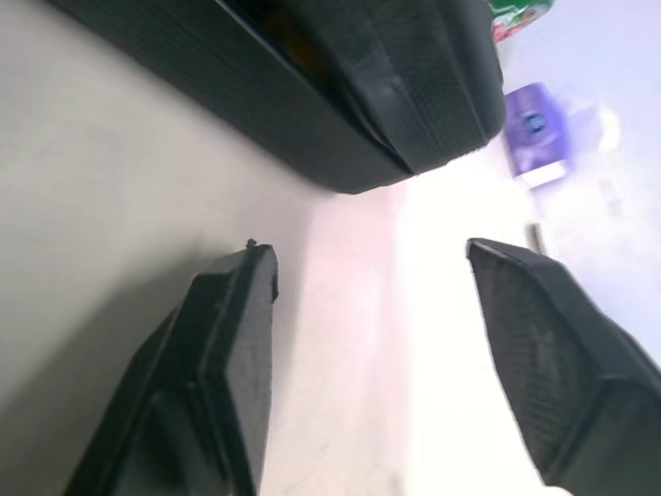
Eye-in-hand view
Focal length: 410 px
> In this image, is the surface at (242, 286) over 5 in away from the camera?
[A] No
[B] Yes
A
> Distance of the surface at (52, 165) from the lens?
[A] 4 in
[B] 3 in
B
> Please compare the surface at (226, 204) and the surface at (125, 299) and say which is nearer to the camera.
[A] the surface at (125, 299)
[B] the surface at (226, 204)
A
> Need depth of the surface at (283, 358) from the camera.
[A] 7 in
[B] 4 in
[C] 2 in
B
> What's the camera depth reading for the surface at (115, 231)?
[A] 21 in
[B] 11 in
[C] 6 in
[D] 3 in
D
